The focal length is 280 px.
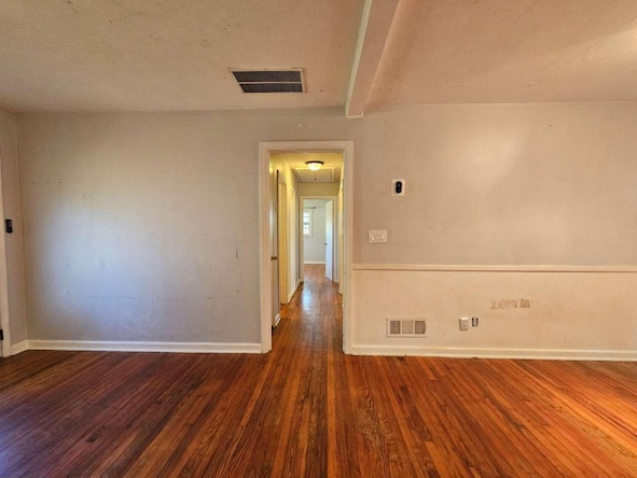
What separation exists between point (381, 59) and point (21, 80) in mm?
2776

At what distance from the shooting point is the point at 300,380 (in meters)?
2.31

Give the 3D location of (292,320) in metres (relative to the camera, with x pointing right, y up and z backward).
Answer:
(-0.37, -1.15, -3.91)

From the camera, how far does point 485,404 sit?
2.00 metres

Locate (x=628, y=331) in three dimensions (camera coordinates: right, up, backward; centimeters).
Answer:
(292, -87, -269)

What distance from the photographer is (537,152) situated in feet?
8.85

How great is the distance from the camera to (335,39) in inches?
69.9

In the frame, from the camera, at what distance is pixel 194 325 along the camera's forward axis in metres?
2.84

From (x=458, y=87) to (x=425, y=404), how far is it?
8.23 ft

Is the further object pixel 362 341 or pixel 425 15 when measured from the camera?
pixel 362 341

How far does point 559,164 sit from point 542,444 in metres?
2.37

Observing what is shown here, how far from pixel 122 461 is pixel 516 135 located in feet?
12.6

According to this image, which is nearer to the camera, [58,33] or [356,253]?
[58,33]

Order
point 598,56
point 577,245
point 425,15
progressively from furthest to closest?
point 577,245
point 598,56
point 425,15

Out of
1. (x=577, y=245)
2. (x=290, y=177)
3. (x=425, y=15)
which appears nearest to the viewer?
(x=425, y=15)

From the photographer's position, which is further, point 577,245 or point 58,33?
point 577,245

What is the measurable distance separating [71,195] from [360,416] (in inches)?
133

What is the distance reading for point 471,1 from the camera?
4.87 feet

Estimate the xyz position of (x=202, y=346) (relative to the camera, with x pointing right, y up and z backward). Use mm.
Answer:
(-1203, -1109, -2835)

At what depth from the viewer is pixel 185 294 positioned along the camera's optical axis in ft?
9.32

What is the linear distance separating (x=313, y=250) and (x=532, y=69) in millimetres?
8321

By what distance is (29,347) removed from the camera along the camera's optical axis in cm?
285

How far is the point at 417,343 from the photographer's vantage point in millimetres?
2779
